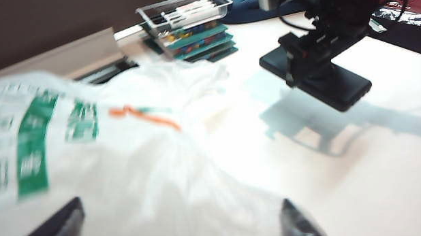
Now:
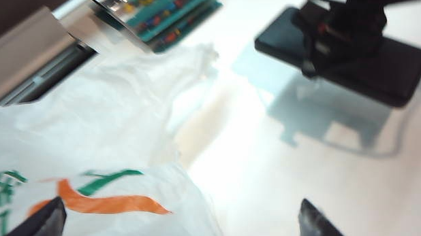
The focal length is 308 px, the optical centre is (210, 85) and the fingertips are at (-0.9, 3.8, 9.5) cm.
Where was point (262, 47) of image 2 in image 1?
[264, 64]
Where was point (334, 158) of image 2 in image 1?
[298, 151]
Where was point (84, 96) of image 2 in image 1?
[131, 83]
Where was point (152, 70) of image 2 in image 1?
[183, 71]
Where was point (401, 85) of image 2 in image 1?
[345, 95]
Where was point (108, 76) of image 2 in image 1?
[151, 72]
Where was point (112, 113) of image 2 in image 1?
[149, 96]
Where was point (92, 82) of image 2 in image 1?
[138, 75]
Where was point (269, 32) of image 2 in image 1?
[270, 55]
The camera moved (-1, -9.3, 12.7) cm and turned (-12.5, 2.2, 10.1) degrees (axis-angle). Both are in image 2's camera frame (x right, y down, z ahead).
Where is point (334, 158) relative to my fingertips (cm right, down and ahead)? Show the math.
Match in image 1: (298, 151)
Lens distortion: small
Corrected for the turn = (298, 151) rotated by (12.5, -2.2, -10.1) degrees = (288, 68)
Disparity in y = 68 - 158 = -90 px
Pixels from centre = 68 - 85 = -17 px
Depth = (focal length * move down - pixels from centre * move ahead) / disparity = (308 * (-9.3) - (-17) * 12.7) / (-90) = (-2864.4 - (-215.9)) / (-90) = -2648.5 / (-90) = 29.4 cm
Right of the camera = (x - centre x) * depth / focal length = (334 - 210) * 29.4 / 308 = 11.8 cm
Down from the camera = (y - centre y) * depth / focal length = (158 - 85) * 29.4 / 308 = 7.0 cm
Offset = (right, down, depth) - fingertips = (11.8, 7.0, 29.4) - (-0.9, 3.8, 9.5) = (12.7, 3.2, 19.9) cm
If I closed now, would that point be between the fingertips? no
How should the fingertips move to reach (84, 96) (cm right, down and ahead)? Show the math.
Match in image 1: (131, 83)
Lens distortion: small
Corrected for the turn = (131, 83) rotated by (12.5, -2.2, -10.1) degrees = (111, 30)
Disparity in y = 30 - 96 = -66 px
Pixels from centre = 30 - 85 = -55 px
Depth = (focal length * move down - pixels from centre * move ahead) / disparity = (308 * (-9.3) - (-55) * 12.7) / (-66) = (-2864.4 - (-698.5)) / (-66) = -2165.9 / (-66) = 32.8 cm
Right of the camera ≈ -13.2 cm
Down from the camera ≈ 1.1 cm
Offset = (right, down, depth) - fingertips = (-13.2, 1.1, 32.8) - (-0.9, 3.8, 9.5) = (-12.3, -2.7, 23.3) cm
If I closed now, would that point be between the fingertips? no
